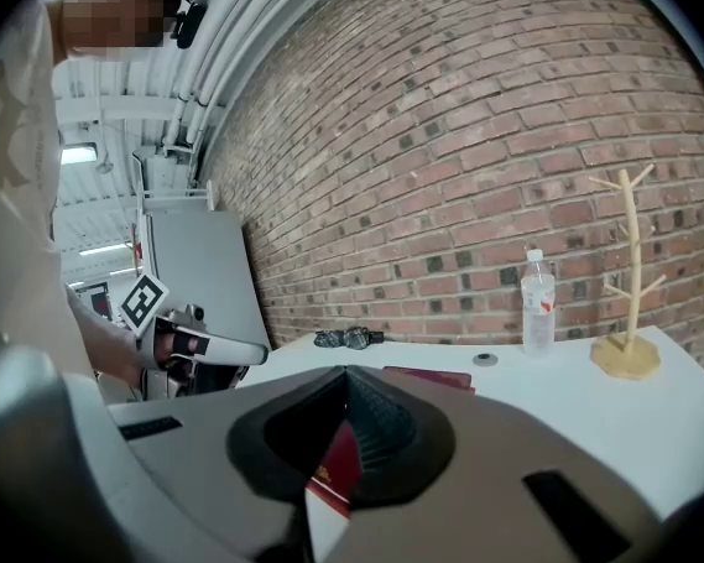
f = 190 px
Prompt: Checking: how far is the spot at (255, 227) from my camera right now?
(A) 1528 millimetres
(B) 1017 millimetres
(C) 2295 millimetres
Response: B

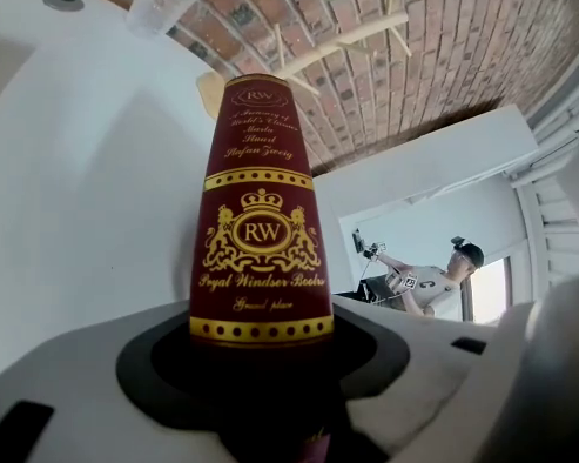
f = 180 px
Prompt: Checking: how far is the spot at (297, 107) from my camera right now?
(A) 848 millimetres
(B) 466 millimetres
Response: B

